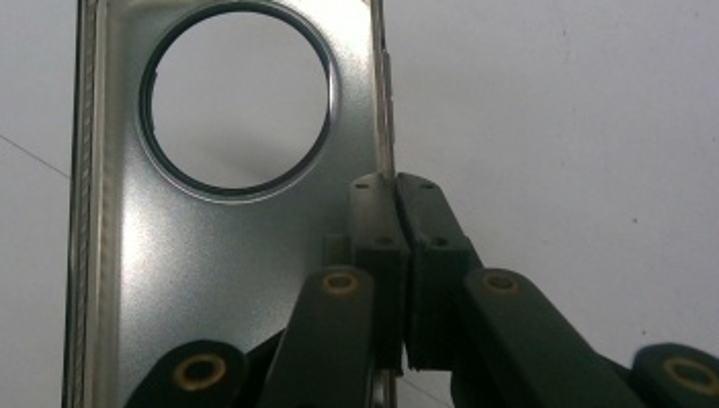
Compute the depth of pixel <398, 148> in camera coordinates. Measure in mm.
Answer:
198 millimetres
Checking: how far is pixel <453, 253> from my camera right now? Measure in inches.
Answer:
3.0 inches
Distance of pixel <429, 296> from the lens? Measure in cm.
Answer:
7.7 centimetres
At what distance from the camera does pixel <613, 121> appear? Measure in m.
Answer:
0.197 metres
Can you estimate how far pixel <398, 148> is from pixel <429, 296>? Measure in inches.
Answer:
5.0 inches
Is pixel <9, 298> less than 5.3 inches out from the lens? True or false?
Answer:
False
